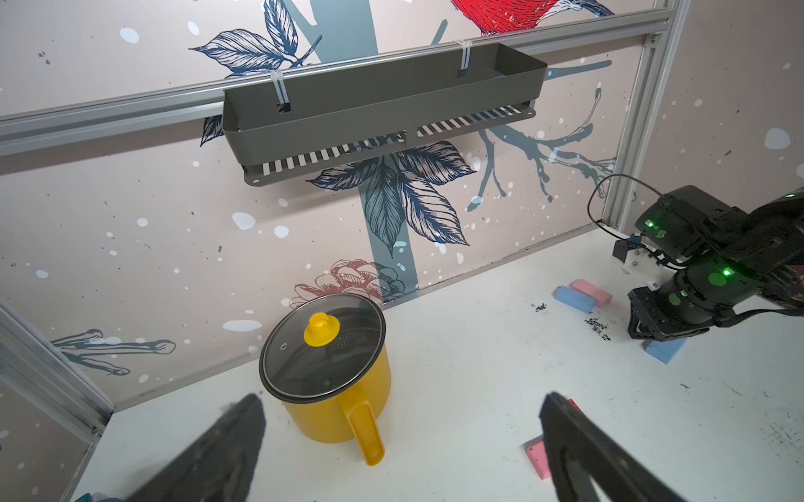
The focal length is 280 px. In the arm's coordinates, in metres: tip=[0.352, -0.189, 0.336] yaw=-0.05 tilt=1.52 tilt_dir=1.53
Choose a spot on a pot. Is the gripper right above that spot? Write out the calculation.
Pot: pixel (344, 403)
Spot straight below the gripper: below the picture
Offset right in the picture ≈ -0.090 m
Offset up in the picture ≈ 0.135 m
Picture right, in the arm's axes = (cos(yaw), sin(yaw)) = (cos(-0.05), sin(-0.05)) = (0.999, -0.050)
Picture up, in the arm's axes = (-sin(yaw), cos(yaw)) = (0.050, 0.999)
Move = offset right × picture right + offset up × picture up = -0.090 × (0.999, -0.050) + 0.135 × (0.050, 0.999) = (-0.083, 0.139) m
Goal = tip + move = (0.352, -0.189) + (-0.083, 0.139) = (0.269, -0.050) m
Length of the move = √((-0.083)² + 0.139²) = 0.162 m
Lined up (within 0.02 m)? 0.162 ≥ 0.02, so no
